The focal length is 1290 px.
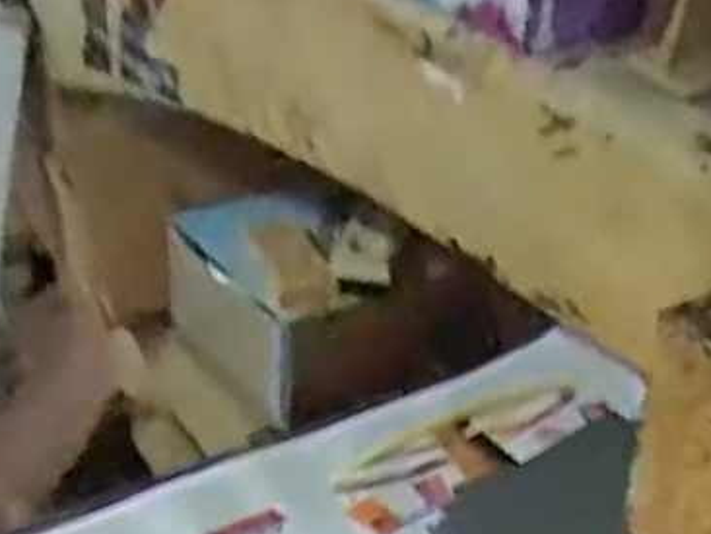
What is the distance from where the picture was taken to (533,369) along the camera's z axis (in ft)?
3.409

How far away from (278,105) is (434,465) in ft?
1.025

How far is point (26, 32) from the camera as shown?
56.07 inches

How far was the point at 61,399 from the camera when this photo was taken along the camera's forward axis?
172.7 centimetres

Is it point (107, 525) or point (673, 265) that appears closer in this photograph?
point (673, 265)

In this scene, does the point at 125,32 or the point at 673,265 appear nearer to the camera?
the point at 673,265

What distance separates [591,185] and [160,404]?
91.6 centimetres

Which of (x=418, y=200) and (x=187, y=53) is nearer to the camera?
(x=418, y=200)

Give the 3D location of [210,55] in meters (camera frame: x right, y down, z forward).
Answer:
(-0.121, -0.178, 1.111)

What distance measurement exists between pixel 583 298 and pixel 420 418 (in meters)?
0.311

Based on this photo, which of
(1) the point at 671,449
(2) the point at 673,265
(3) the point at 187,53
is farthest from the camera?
(3) the point at 187,53

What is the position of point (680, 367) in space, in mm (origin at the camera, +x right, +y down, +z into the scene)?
(137, 42, 532)

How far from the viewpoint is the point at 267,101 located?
3.442 ft

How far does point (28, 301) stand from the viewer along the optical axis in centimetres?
218.3

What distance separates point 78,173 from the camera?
1.467m

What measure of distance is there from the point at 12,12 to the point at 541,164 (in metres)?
0.846

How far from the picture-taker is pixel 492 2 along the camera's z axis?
77.0 cm

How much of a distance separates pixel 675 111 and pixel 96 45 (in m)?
0.756

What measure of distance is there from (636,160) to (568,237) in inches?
3.21

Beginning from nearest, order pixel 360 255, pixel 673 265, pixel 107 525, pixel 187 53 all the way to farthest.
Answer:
pixel 673 265 → pixel 107 525 → pixel 187 53 → pixel 360 255

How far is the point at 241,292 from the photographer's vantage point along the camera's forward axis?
1266 millimetres

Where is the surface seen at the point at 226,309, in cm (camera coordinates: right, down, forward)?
(-12.7, 4.3, 129.1)

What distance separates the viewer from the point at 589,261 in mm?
741
